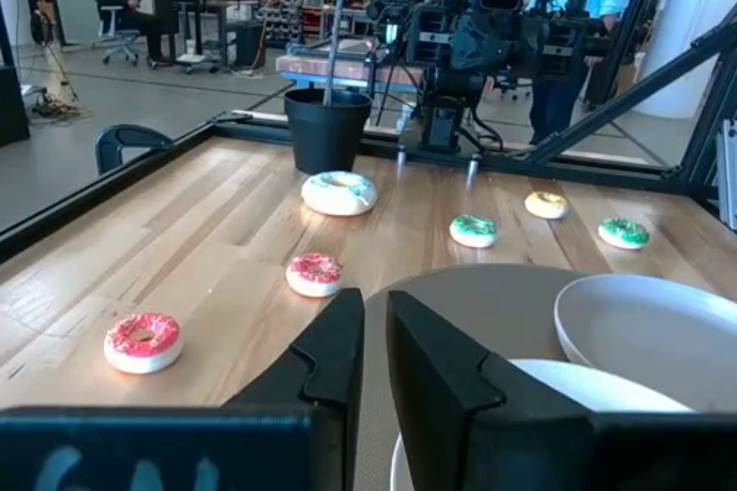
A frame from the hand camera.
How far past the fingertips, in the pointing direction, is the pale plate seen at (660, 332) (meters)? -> 0.236 m
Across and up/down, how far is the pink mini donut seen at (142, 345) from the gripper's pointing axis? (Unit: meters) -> left by 0.144 m, down by 0.125 m
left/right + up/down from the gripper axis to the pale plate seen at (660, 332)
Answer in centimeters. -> right by 24.9 cm, down by 15.1 cm
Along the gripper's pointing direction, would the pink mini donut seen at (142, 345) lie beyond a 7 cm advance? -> yes
